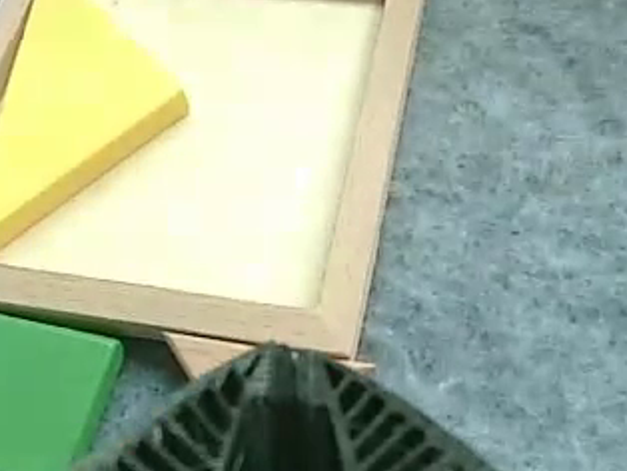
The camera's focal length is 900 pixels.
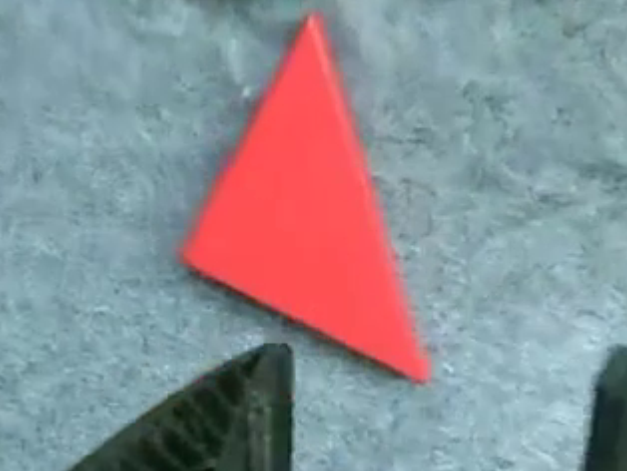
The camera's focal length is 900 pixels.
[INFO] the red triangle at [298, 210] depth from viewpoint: 21 centimeters
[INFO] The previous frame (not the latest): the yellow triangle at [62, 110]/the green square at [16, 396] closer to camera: The green square
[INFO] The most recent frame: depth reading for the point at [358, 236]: 21 centimeters
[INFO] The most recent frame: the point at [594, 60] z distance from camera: 20 centimeters
